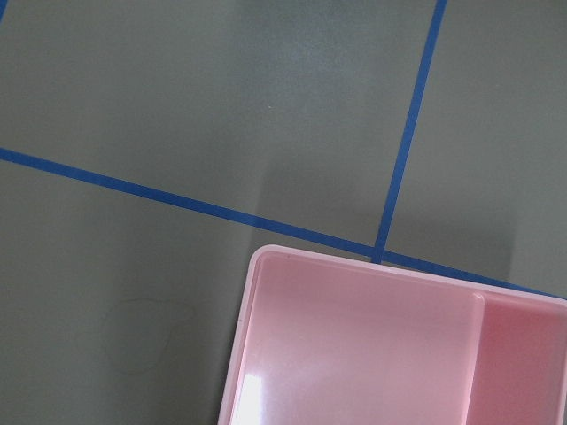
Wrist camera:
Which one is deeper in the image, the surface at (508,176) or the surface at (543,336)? surface at (508,176)
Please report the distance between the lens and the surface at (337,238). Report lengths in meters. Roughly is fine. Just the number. 0.39
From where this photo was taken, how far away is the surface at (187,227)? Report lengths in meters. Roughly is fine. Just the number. 0.38
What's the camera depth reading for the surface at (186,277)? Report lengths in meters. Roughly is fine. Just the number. 0.38
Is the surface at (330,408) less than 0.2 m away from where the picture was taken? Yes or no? No.
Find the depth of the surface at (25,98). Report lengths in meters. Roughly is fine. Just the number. 0.37
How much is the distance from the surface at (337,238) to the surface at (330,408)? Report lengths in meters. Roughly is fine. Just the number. 0.16
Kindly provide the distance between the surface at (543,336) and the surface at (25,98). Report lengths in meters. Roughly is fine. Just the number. 0.49
